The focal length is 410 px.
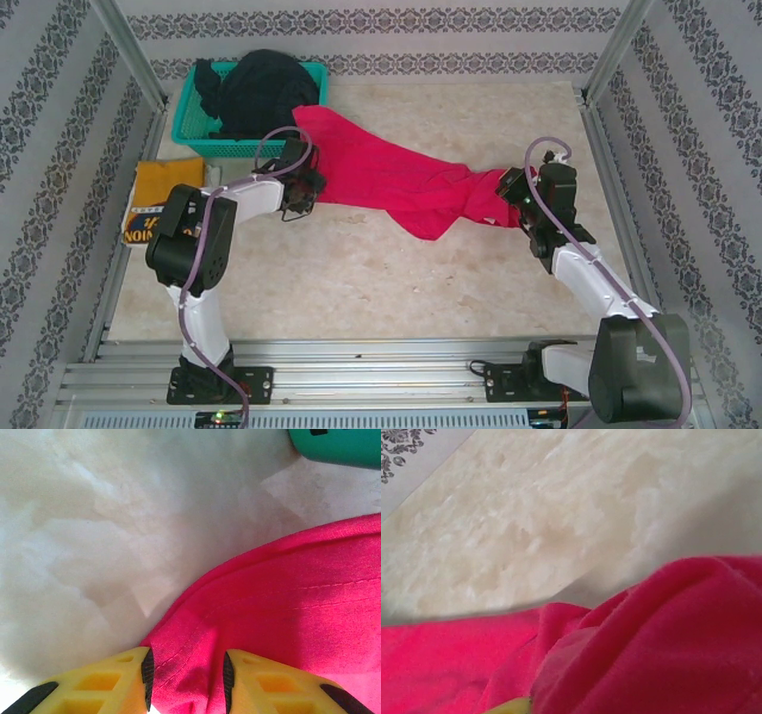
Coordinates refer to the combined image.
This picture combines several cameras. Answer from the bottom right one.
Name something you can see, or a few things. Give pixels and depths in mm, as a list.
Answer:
- red cloth [697,656]: 67 mm

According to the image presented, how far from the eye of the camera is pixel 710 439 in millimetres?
282

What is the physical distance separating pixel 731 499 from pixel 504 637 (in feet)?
0.599

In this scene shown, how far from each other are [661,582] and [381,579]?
0.492 m

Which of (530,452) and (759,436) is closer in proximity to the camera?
(759,436)

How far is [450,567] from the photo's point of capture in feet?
1.353

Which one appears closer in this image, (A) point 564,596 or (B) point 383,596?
(A) point 564,596

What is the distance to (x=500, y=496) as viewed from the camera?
40.4 centimetres

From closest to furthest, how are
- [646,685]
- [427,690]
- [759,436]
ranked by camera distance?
1. [646,685]
2. [759,436]
3. [427,690]

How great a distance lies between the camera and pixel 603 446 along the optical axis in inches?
13.43

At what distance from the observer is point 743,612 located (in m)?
0.071

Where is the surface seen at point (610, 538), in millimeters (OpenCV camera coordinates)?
(28, -24, 303)

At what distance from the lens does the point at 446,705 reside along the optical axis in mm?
324

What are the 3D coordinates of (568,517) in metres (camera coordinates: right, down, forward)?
(-0.003, -0.044, 0.337)

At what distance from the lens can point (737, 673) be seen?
0.067m

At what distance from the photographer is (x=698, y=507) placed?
26.9 centimetres
